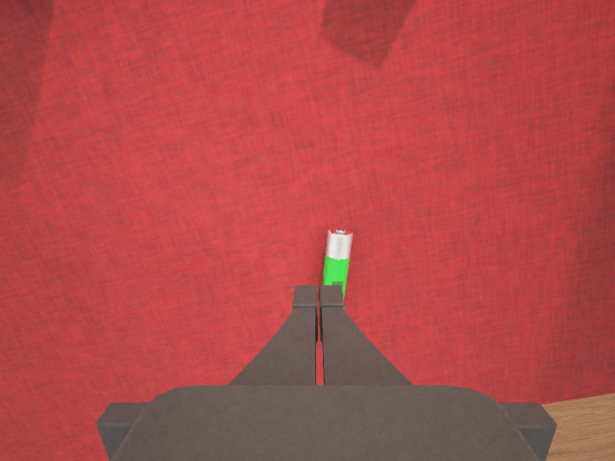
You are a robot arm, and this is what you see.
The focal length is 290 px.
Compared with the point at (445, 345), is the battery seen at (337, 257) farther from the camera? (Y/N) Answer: N.
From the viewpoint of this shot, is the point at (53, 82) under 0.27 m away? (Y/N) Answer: Y.
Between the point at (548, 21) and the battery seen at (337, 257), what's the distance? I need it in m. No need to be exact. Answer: Somewhere around 0.16 m.
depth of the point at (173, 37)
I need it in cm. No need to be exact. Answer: Close to 15 cm.
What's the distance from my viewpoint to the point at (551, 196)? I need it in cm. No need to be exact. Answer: I'd estimate 17 cm.
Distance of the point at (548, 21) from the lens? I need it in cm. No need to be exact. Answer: Close to 14 cm.
